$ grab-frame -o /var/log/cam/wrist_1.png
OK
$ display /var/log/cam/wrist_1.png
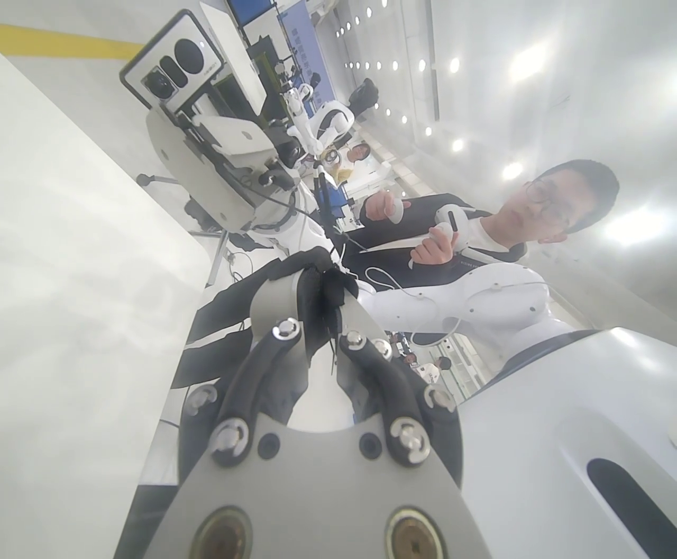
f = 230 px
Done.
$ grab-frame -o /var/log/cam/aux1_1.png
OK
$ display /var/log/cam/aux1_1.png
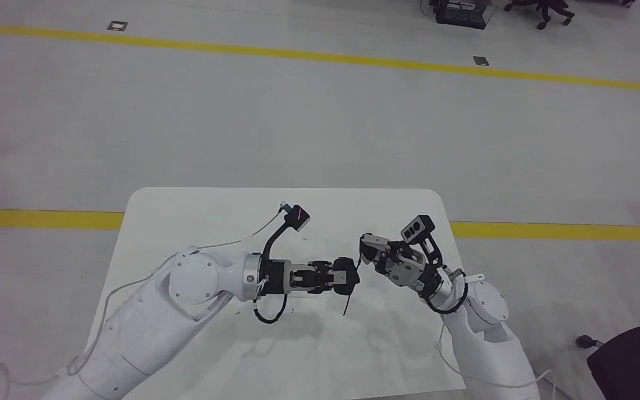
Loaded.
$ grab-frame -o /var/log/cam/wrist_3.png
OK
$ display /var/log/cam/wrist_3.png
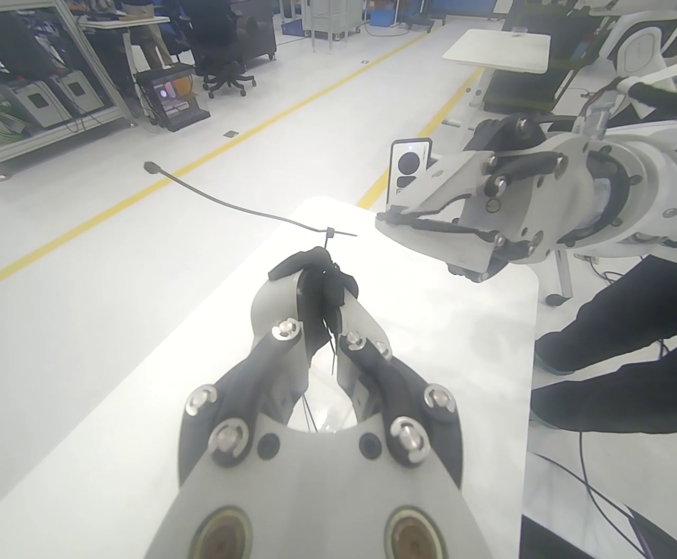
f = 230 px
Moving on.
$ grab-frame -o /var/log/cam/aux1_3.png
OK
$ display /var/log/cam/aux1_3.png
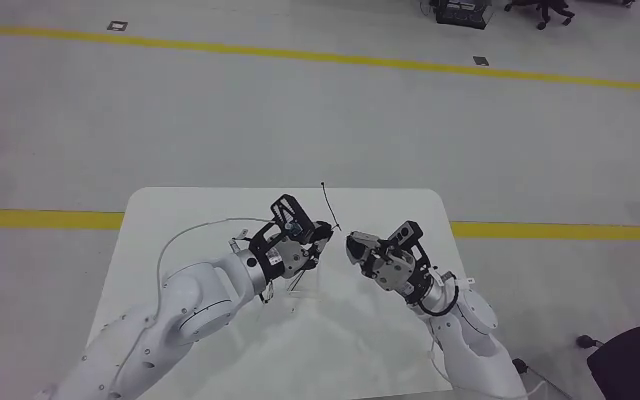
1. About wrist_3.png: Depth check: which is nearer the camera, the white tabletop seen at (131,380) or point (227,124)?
The white tabletop seen at (131,380)
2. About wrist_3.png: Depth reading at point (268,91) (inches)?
117.7 inches
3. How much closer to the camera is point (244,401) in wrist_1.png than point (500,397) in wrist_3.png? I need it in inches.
12.3 inches
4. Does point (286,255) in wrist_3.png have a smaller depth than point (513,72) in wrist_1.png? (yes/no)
Yes
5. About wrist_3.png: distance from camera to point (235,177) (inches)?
75.3 inches
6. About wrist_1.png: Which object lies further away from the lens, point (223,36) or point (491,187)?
Point (491,187)
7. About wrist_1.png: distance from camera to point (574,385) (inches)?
9.0 inches
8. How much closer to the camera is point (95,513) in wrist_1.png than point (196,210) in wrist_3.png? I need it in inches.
55.9 inches
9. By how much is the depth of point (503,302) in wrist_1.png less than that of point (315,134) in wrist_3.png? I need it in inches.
77.0 inches
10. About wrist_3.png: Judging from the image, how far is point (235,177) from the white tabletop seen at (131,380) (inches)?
72.8 inches
